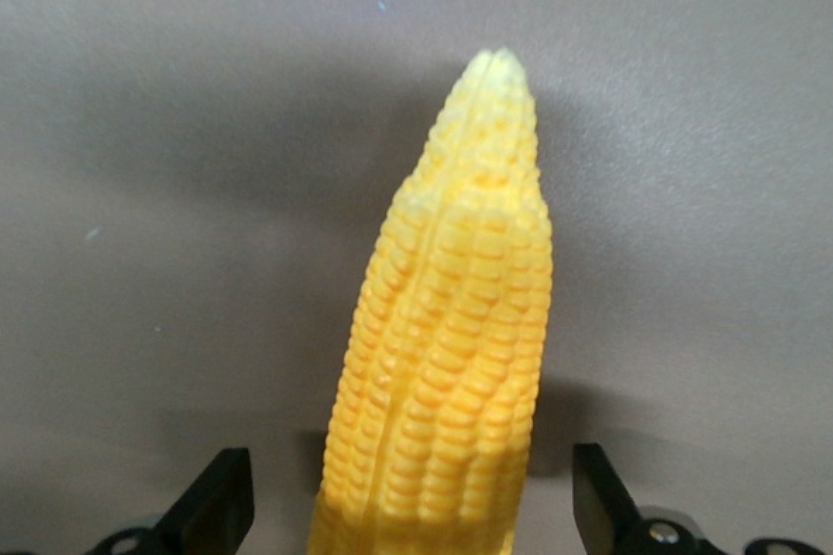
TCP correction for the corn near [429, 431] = right by 0.2 in and up by 1.1 in
